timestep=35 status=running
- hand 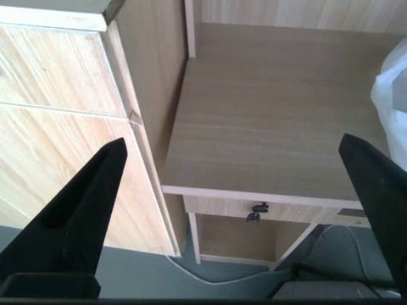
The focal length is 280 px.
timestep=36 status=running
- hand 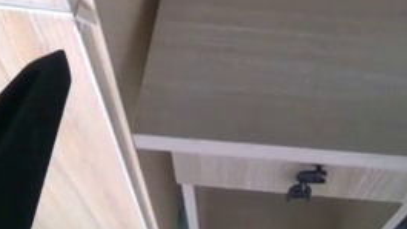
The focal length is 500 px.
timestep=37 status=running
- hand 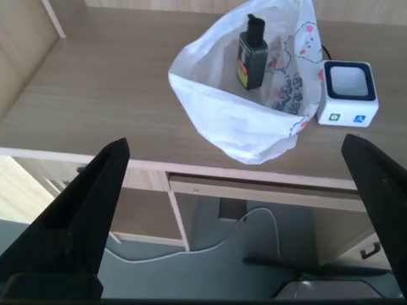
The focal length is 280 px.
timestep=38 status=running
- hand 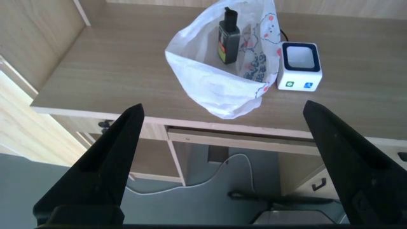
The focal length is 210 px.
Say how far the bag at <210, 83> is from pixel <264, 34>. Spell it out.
twenty-one centimetres

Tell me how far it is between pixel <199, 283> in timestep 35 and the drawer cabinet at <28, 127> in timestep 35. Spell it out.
eighty-two centimetres

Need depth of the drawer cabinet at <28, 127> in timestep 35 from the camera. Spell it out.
forty-five centimetres

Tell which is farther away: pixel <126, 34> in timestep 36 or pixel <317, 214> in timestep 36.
pixel <317, 214> in timestep 36

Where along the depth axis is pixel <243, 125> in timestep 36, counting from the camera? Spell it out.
forty-six centimetres

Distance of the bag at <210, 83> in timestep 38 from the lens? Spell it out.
forty-three centimetres

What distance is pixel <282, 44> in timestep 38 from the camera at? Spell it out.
fifty-three centimetres

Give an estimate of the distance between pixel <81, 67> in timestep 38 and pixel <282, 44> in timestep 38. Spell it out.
fifty-four centimetres

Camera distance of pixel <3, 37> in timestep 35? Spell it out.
thirty-one centimetres

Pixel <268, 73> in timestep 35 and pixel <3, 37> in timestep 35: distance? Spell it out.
forty-eight centimetres

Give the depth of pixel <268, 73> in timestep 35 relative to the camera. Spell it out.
sixty-two centimetres

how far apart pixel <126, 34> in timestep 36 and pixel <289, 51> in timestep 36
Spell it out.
sixteen centimetres

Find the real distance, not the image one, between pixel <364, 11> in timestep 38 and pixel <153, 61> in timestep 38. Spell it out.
seventy-one centimetres

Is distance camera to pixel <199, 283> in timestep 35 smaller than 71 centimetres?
no

